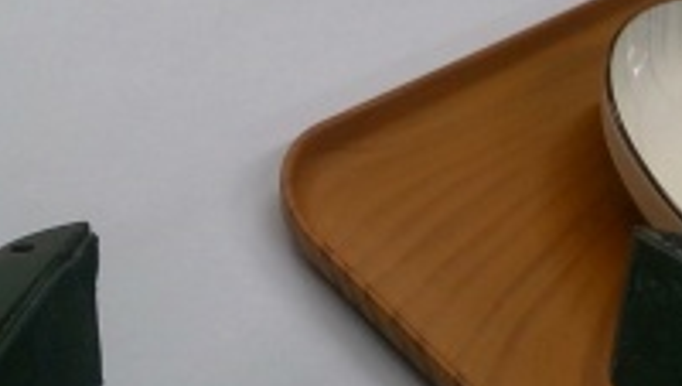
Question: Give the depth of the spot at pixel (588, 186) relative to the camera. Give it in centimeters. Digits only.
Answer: 25.2

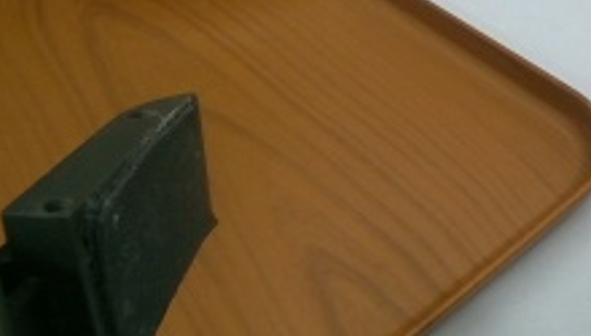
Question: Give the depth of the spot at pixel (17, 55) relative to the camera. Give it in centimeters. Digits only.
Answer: 31.3

